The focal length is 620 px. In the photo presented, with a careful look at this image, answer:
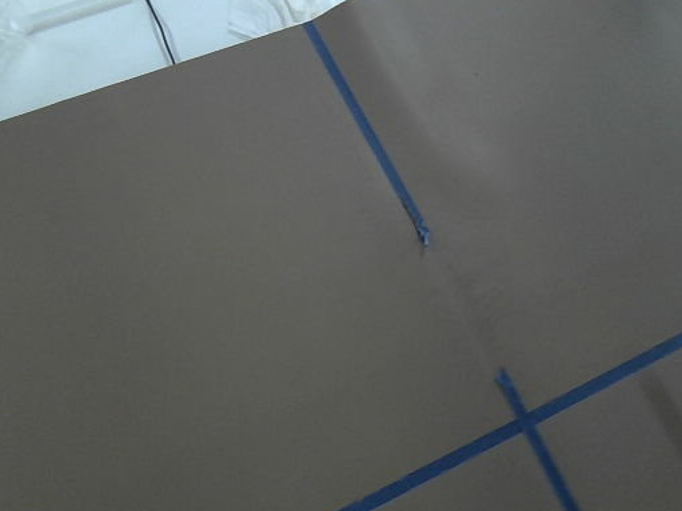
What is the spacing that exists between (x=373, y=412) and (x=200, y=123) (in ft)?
0.92

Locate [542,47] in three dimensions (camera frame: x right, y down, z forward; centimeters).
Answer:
(19.3, -20.0, 59.8)

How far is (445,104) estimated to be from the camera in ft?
1.85

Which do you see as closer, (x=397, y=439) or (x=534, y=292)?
(x=397, y=439)

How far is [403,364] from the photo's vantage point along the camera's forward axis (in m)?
0.47

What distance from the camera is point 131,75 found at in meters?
0.66

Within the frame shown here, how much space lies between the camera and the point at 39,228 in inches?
19.03

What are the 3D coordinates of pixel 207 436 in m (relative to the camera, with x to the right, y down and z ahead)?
(-0.095, 0.129, 0.439)

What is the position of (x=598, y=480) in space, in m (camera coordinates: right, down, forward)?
(0.185, 0.162, 0.454)

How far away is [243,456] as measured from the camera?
43.6 centimetres

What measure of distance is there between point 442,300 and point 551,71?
0.847 feet

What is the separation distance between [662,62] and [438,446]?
1.414 ft

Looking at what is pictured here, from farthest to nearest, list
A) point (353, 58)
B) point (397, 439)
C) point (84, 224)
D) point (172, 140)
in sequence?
1. point (353, 58)
2. point (172, 140)
3. point (84, 224)
4. point (397, 439)

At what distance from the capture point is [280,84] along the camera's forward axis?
554 mm

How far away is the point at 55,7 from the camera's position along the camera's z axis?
2.251 ft

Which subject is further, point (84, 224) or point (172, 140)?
point (172, 140)

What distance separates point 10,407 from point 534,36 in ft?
1.82

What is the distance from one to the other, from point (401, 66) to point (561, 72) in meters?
0.15

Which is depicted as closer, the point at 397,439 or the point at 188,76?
the point at 397,439

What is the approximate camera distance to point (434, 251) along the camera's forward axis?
50.8 centimetres

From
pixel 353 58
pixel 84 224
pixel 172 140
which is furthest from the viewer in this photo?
pixel 353 58

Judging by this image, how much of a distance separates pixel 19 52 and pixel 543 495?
0.66 meters

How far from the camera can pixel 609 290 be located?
1.674 feet
